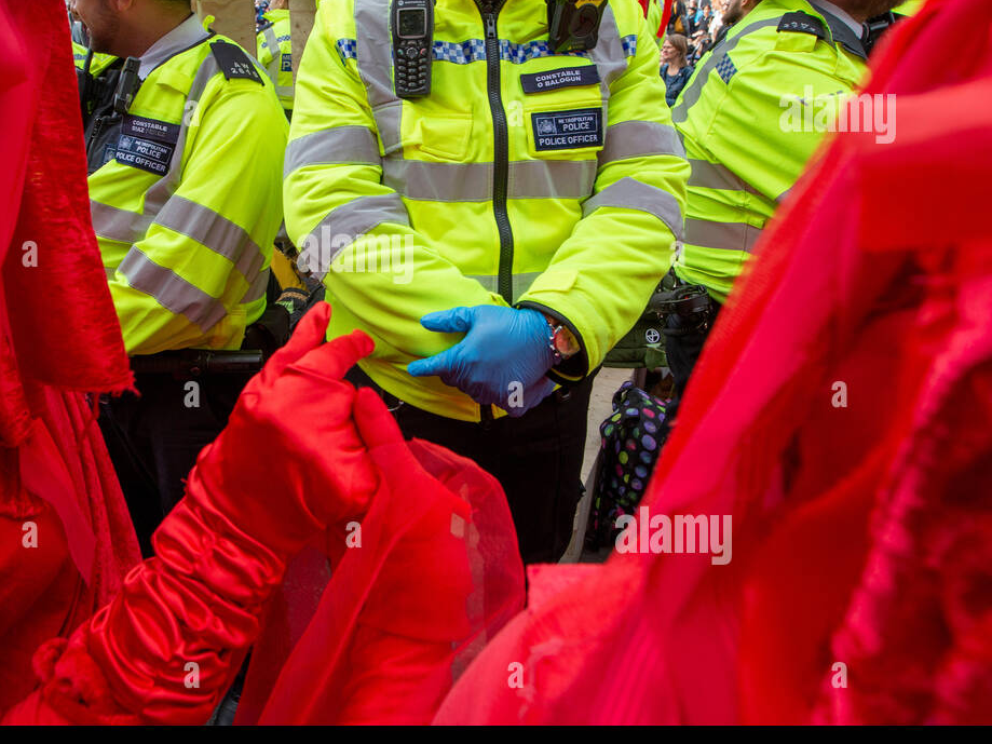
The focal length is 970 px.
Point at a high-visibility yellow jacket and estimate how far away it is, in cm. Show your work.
Location: (481, 173)
Endpoints: (288, 168), (683, 173)
Size in the image = √((683 − 288)² + (173 − 168)²) = 395 px
Actual size ≈ 49.3 cm
Depth = focal length × actual size ÷ size in the image = 970 × 49.3 ÷ 395 = 121.1 cm
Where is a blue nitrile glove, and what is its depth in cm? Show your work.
Location: (493, 355)
Endpoints: (420, 322), (549, 368)
Size in the image = √((549 − 420)² + (368 − 322)²) = 137 px
Actual size ≈ 14.9 cm
Depth = focal length × actual size ÷ size in the image = 970 × 14.9 ÷ 137 = 105.5 cm
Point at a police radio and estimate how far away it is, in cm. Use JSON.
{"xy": [412, 32], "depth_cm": 120.5}
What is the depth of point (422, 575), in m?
0.765
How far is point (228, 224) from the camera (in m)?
1.385
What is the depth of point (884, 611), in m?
0.434
